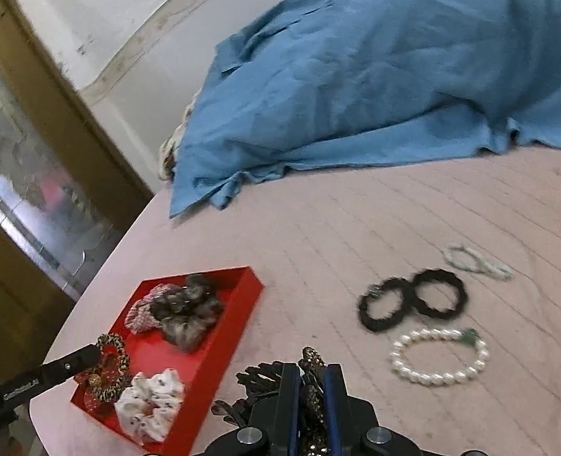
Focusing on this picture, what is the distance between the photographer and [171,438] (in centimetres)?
22.1

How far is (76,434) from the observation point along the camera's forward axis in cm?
32.4

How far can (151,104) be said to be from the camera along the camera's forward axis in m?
1.128

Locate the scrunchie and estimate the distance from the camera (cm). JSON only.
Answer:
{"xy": [112, 370], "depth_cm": 33.9}

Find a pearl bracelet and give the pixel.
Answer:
(439, 365)

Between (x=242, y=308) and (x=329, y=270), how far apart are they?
0.343 ft

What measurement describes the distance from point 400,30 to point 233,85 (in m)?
0.458

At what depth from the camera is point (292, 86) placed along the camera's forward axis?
544 mm

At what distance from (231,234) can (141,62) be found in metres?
0.917

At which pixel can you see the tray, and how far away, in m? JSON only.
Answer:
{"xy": [230, 336], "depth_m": 0.316}

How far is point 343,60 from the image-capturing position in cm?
46.4

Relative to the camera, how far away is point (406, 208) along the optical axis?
1.204 feet

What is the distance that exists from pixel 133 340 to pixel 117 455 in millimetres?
184

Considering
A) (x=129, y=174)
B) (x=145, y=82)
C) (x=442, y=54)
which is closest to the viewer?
(x=442, y=54)

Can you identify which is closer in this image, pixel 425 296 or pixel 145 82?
pixel 425 296

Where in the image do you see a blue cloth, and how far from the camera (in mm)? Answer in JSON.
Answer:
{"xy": [416, 67], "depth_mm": 408}

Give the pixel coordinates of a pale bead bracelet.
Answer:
[478, 261]

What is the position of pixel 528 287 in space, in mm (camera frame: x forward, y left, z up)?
(207, -209, -40)

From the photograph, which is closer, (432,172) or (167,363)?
(167,363)

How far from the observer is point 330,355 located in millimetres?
259

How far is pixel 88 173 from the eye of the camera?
44.74 inches

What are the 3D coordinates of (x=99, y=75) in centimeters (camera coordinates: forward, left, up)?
(109.5, 77.5, 69.3)
